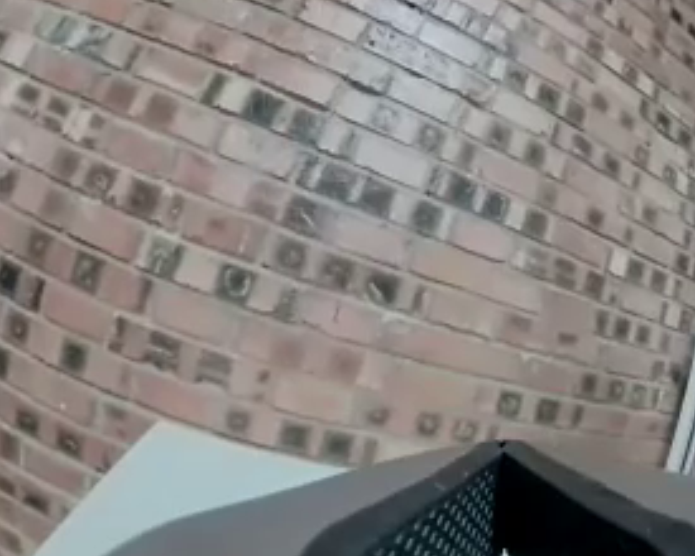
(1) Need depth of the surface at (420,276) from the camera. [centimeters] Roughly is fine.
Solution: 56 centimeters
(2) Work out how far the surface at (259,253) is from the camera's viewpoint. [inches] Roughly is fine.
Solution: 22 inches
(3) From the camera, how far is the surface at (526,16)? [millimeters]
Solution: 595 millimeters
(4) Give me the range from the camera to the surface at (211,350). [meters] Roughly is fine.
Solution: 0.55 meters
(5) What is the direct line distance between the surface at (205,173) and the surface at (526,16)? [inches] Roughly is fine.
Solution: 26 inches
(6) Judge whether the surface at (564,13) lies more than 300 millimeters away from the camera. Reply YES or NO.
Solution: YES
